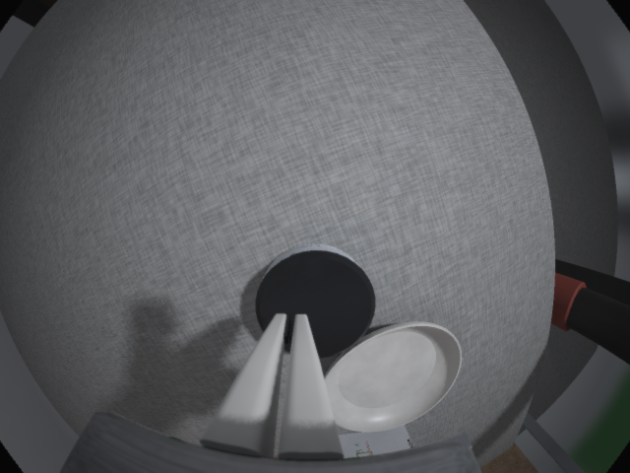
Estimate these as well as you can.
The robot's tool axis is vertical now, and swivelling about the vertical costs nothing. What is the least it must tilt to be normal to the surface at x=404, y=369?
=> 0°.
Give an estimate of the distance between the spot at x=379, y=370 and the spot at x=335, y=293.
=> 117 mm.
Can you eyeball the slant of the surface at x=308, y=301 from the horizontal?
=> 0°.
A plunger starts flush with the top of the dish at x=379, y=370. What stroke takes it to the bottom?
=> 22 mm.
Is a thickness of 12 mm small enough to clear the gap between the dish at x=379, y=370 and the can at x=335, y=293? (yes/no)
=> No.
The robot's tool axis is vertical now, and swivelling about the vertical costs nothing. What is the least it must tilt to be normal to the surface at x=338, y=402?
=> 36°.
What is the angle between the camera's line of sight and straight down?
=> 8°.
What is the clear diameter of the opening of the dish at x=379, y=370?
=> 142 mm.
